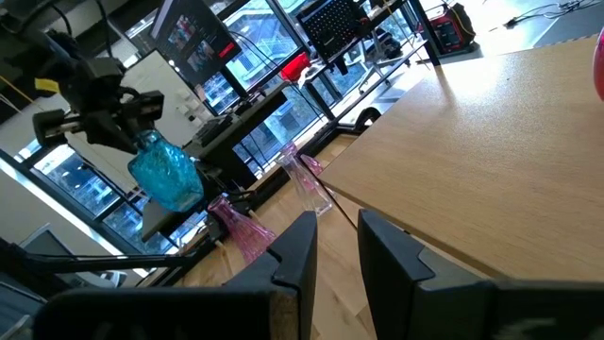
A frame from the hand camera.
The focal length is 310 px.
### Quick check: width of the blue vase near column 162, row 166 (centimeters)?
7.8 centimeters or so.

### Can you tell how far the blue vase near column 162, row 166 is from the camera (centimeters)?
43.1 centimeters from the camera.

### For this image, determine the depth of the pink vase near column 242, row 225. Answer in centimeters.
The pink vase near column 242, row 225 sits about 69.5 centimeters away.

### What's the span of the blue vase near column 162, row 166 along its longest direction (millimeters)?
My estimate is 128 millimeters.

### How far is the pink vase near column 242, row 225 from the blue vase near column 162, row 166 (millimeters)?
Best guess: 299 millimeters.

